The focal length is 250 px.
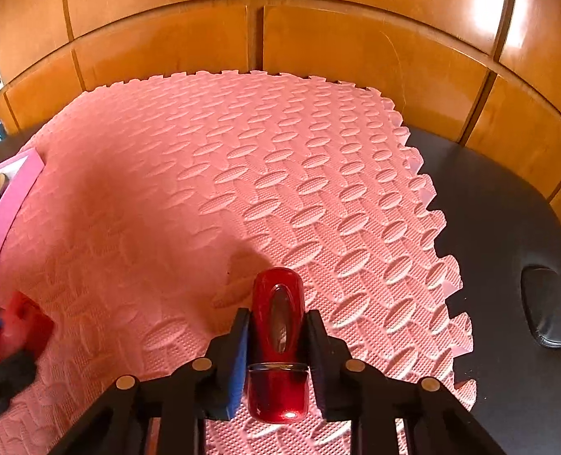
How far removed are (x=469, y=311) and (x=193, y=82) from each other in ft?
1.411

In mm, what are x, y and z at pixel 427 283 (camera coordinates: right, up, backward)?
(99, -36, -147)

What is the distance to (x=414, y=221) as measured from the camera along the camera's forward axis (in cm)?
18.0

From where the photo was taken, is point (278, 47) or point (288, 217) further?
point (278, 47)

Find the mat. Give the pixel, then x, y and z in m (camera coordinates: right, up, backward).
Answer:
(283, 193), at (0.002, 0.025, -0.186)

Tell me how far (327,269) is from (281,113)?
19.1 cm

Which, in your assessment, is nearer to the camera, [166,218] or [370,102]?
[166,218]

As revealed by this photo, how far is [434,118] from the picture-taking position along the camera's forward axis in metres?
0.363

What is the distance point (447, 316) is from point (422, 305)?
0.070 feet

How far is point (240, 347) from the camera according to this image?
0.087m

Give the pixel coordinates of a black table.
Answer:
(510,250)

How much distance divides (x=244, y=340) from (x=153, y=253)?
0.092 meters

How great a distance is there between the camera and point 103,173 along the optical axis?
7.67 inches

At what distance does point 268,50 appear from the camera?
33.0cm

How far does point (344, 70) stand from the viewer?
0.339 metres

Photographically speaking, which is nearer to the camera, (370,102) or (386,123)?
(386,123)

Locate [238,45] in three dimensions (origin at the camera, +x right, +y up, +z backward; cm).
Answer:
(-6.4, 29.2, -32.6)

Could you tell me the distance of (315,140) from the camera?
0.232 meters

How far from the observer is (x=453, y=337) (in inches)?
4.84
